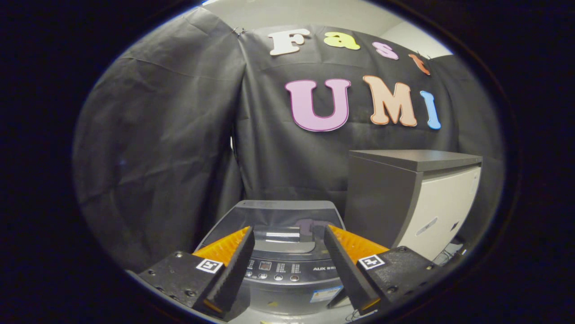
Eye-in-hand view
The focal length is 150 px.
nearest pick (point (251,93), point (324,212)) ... point (324,212)
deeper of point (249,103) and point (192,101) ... point (249,103)
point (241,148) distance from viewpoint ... 24.6 in
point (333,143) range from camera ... 23.7 in
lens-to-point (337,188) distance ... 24.9 in
